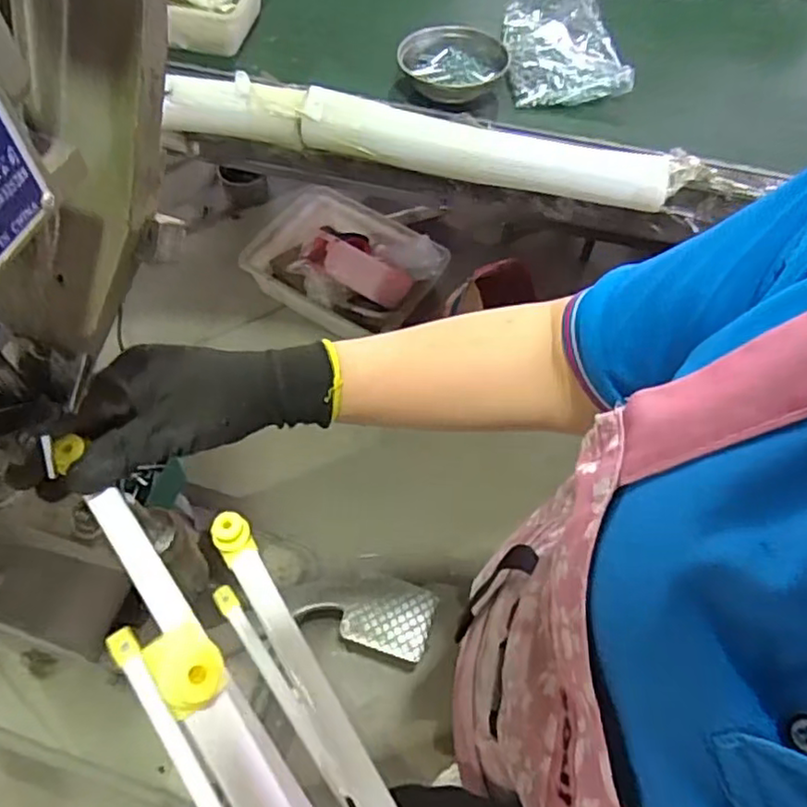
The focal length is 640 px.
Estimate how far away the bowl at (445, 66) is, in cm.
91.2
